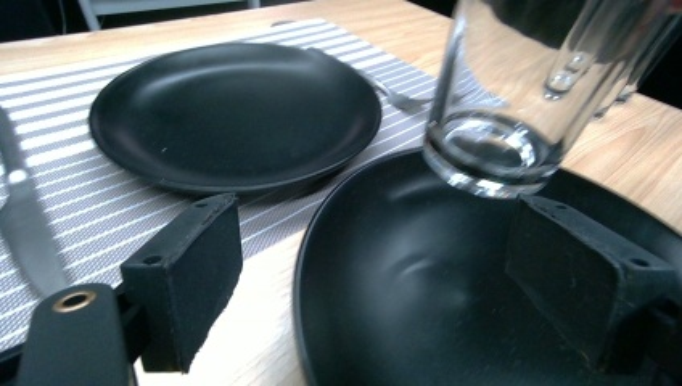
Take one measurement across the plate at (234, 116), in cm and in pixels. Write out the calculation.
True size ~ 20.3 cm
Opposite edges: (89, 118), (380, 118)
Size in the image = 380 - 89 = 291 px
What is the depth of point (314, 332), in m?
0.136
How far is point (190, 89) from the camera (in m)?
0.301
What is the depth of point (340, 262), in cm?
17.1
